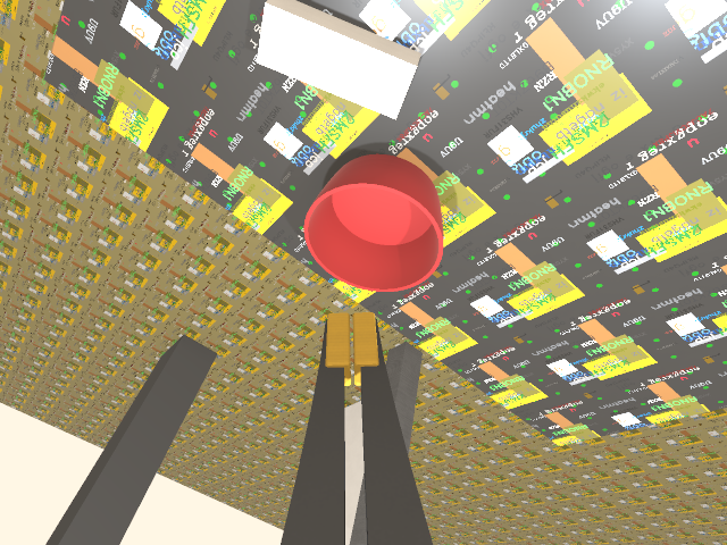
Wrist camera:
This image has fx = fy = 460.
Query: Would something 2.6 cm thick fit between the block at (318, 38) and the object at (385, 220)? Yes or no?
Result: yes
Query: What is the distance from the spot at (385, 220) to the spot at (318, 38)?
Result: 22.0 cm
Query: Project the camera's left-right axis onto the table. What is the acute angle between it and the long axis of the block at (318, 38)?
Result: 18°
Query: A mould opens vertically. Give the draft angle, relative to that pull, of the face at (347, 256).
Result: 8°
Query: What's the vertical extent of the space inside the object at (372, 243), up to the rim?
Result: 6.8 cm
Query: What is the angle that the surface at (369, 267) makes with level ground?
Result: 82°
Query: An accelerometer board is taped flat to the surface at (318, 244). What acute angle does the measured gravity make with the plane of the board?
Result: 6°
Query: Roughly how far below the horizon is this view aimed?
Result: 44°
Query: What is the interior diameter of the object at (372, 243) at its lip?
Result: 14.1 cm
